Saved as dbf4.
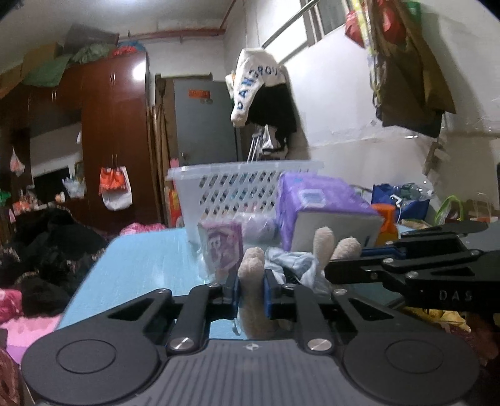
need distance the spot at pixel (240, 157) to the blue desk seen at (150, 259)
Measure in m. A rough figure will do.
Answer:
about 2.7 m
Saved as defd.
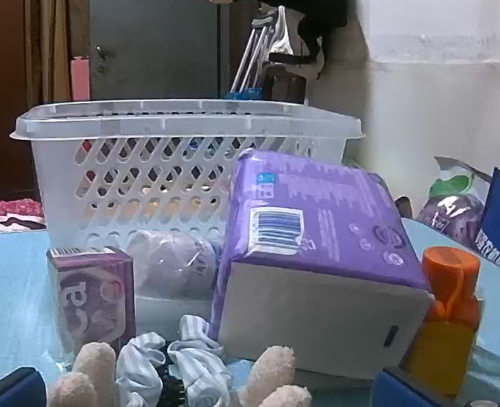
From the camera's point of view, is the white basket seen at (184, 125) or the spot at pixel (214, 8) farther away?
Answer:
the spot at pixel (214, 8)
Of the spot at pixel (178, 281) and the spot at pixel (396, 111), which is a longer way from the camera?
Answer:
the spot at pixel (396, 111)
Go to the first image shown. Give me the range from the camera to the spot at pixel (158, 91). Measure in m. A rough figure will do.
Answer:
about 2.5 m
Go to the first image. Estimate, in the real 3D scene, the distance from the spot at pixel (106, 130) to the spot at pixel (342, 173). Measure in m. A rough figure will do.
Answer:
about 2.3 m
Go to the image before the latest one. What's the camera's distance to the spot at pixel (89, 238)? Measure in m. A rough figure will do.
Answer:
about 1.1 m
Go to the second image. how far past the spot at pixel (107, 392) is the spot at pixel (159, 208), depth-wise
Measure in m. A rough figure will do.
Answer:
about 0.2 m
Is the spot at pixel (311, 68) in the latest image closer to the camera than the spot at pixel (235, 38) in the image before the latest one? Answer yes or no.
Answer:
yes
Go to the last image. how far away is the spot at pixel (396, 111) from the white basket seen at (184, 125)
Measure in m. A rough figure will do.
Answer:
about 1.1 m
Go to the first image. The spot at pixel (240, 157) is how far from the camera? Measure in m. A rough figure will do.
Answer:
about 2.9 m
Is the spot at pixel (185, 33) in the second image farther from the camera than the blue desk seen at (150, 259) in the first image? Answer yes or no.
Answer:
yes
